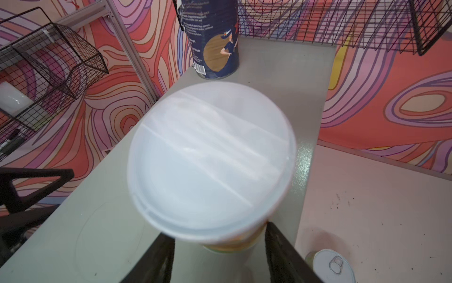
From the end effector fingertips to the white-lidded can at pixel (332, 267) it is 381 mm.
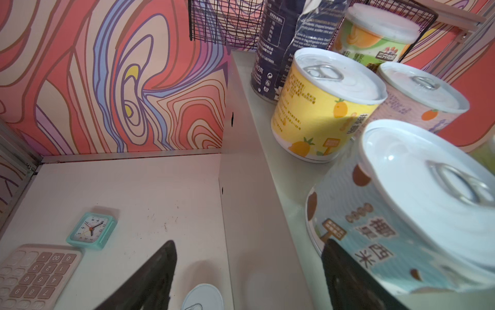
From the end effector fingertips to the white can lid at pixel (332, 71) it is 136 mm.
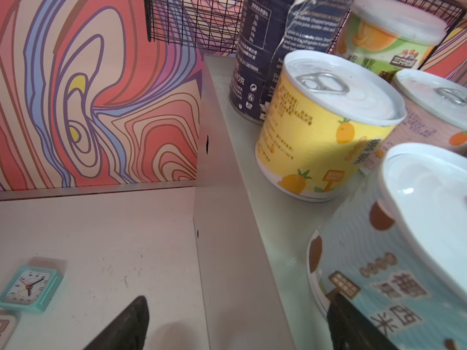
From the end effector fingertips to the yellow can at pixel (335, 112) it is 98 mm.
